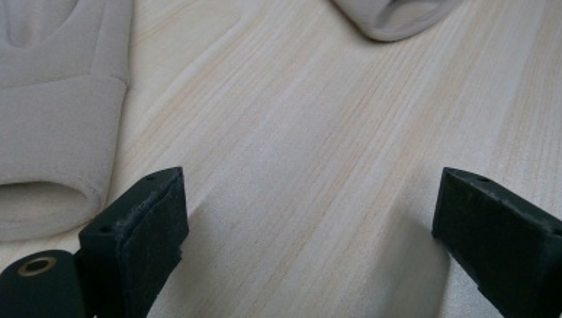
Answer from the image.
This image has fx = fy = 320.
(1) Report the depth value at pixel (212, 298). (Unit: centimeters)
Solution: 9 centimeters
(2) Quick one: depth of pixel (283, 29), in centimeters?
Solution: 15 centimeters
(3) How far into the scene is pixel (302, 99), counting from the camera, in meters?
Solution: 0.13 meters
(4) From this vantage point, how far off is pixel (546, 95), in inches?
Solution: 5 inches
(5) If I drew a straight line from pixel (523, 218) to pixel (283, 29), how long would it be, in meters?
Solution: 0.13 meters
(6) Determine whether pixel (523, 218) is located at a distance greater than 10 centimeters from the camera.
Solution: no
